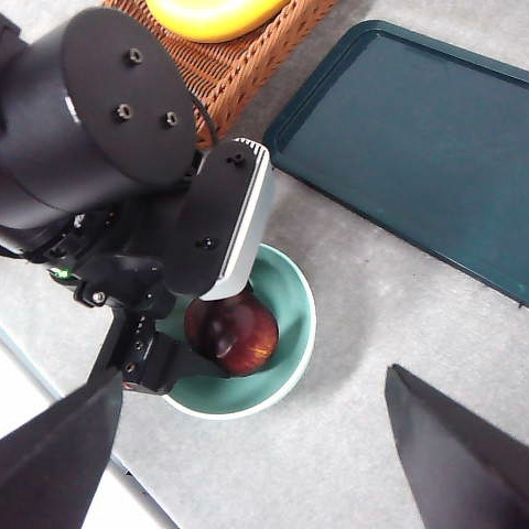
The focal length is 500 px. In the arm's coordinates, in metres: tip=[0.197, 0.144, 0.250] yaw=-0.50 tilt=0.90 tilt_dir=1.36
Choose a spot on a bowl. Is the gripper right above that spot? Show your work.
Bowl: pixel (294, 309)
Where the gripper would land: (371, 467)
Error right in the picture ~ -0.035 m
Error up in the picture ~ 0.096 m
Picture right, in the arm's axes = (cos(yaw), sin(yaw)) = (cos(-0.50), sin(-0.50)) = (0.878, -0.479)
Picture up, in the arm's axes = (-sin(yaw), cos(yaw)) = (0.479, 0.878)
Move = error right * picture right + error up * picture up = -0.035 * (0.878, -0.479) + 0.096 * (0.479, 0.878) = (0.015, 0.101) m
Target = tip + move = (0.197, 0.144) + (0.015, 0.101) = (0.212, 0.245) m
Distance to move = sqrt(0.015**2 + 0.101**2) = 0.102 m
Lined up (within 0.02 m)? 0.102 >= 0.02, so no
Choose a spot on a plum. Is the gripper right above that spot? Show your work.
Plum: pixel (230, 330)
Where the gripper would land: (371, 467)
Error right in the picture ~ -0.072 m
Error up in the picture ~ 0.077 m
Picture right, in the arm's axes = (cos(yaw), sin(yaw)) = (cos(-0.50), sin(-0.50)) = (0.878, -0.479)
Picture up, in the arm's axes = (-sin(yaw), cos(yaw)) = (0.479, 0.878)
Move = error right * picture right + error up * picture up = -0.072 * (0.878, -0.479) + 0.077 * (0.479, 0.878) = (-0.026, 0.102) m
Target = tip + move = (0.197, 0.144) + (-0.026, 0.102) = (0.171, 0.246) m
Distance to move = sqrt((-0.026)**2 + 0.102**2) = 0.105 m
Lined up (within 0.02 m)? 0.105 >= 0.02, so no
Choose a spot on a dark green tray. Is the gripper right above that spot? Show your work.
Dark green tray: pixel (444, 143)
Where the gripper would land: (371, 467)
Error right in the picture ~ 0.081 m
Error up in the picture ~ 0.228 m
Picture right, in the arm's axes = (cos(yaw), sin(yaw)) = (cos(-0.50), sin(-0.50)) = (0.878, -0.479)
Picture up, in the arm's axes = (-sin(yaw), cos(yaw)) = (0.479, 0.878)
Move = error right * picture right + error up * picture up = 0.081 * (0.878, -0.479) + 0.228 * (0.479, 0.878) = (0.180, 0.161) m
Target = tip + move = (0.197, 0.144) + (0.180, 0.161) = (0.377, 0.305) m
Distance to move = sqrt(0.180**2 + 0.161**2) = 0.241 m
Lined up (within 0.02 m)? 0.241 >= 0.02, so no
